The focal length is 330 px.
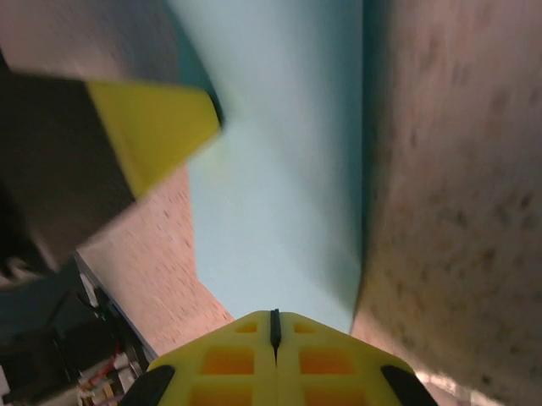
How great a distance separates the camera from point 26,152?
8.5 cm

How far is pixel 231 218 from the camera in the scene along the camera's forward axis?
0.442ft

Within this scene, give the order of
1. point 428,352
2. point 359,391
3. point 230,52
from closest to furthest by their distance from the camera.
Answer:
point 359,391 < point 428,352 < point 230,52

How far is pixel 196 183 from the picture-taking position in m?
0.15

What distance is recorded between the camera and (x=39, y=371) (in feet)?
1.29

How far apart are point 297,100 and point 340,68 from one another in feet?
0.05

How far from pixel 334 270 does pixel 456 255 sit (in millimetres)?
37

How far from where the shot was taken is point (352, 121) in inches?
3.01

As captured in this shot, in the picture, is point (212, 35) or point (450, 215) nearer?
point (450, 215)

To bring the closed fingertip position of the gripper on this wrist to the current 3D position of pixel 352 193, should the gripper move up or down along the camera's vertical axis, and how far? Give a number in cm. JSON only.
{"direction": "up", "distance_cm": 3.8}

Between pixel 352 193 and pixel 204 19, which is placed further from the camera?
pixel 204 19

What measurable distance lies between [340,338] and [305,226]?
0.04 m

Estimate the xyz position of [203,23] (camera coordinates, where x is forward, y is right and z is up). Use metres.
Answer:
(0.107, -0.022, 0.060)

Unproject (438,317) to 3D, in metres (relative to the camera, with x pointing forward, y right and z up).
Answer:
(0.076, 0.038, -0.026)

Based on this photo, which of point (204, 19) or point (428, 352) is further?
point (204, 19)

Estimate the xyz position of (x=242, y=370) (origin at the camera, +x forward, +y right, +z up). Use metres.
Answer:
(0.070, -0.006, -0.035)

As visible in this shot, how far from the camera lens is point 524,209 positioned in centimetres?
5.6

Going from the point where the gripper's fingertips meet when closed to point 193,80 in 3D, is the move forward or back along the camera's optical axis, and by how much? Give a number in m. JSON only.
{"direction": "forward", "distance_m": 0.030}

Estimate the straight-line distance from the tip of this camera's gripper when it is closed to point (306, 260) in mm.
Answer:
24

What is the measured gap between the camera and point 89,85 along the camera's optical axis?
0.09 m

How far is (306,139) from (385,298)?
0.153ft

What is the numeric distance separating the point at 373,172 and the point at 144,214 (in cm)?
18.5

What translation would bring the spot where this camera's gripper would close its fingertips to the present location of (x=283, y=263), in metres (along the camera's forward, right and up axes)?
(0.024, 0.002, 0.015)

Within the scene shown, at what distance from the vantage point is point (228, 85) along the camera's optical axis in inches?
4.24

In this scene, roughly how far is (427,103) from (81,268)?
0.76 metres

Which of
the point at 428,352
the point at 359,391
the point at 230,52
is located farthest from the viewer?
the point at 230,52

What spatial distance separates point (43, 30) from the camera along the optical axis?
28.0cm
